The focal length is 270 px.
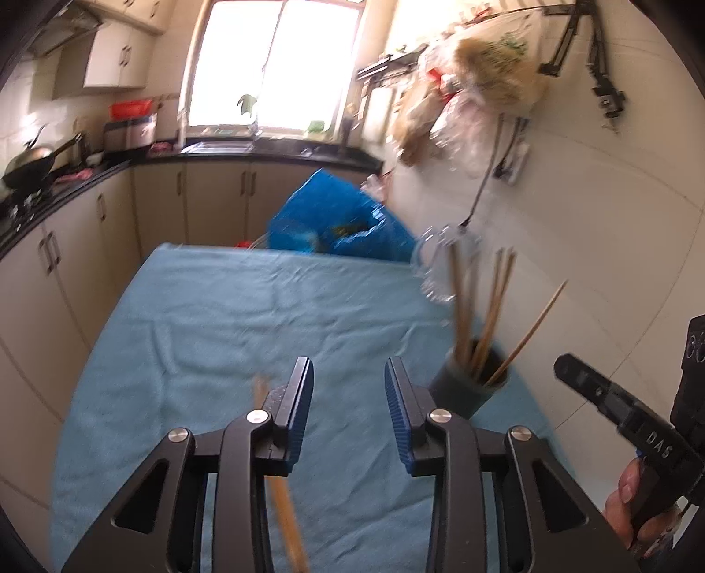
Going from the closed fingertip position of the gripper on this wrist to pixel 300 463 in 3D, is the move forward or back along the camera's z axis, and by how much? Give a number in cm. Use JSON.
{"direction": "forward", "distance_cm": 10.8}

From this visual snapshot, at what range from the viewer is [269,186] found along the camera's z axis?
1302 mm

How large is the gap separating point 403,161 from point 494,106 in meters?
0.57

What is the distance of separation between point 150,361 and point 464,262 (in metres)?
0.56

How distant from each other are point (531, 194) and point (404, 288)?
38.7 centimetres

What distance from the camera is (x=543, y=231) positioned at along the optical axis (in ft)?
1.57

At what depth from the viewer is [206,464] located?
64mm

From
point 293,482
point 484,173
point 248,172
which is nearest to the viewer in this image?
point 293,482

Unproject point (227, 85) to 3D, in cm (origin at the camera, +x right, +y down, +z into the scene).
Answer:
(-86.4, -148.2, 133.2)

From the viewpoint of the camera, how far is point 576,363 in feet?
0.42

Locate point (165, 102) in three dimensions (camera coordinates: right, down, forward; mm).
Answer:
(-1273, -1324, 1169)

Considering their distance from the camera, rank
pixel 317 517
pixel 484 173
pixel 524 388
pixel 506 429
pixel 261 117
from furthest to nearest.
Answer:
pixel 261 117
pixel 484 173
pixel 524 388
pixel 506 429
pixel 317 517

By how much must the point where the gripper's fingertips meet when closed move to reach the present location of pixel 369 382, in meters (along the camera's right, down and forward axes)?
(0.027, 0.082, 0.218)

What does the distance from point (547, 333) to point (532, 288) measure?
108 millimetres

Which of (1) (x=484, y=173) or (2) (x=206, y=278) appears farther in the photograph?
(1) (x=484, y=173)

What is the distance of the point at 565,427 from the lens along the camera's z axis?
373 mm

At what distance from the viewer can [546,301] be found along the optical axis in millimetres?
472

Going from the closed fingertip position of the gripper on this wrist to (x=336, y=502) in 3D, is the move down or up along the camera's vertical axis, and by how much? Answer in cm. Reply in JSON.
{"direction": "down", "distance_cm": 17.0}

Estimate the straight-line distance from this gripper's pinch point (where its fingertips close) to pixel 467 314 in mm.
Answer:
184

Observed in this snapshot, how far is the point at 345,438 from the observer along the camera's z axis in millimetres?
275

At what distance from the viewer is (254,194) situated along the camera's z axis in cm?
130.7

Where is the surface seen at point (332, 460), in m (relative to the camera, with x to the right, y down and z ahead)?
(-0.019, 0.175, 0.249)

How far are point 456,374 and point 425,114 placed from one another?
89.6 centimetres

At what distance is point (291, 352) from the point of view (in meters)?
0.36

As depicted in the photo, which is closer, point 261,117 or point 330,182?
point 330,182

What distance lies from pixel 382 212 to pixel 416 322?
0.41 metres

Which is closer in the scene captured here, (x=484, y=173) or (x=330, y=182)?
(x=484, y=173)
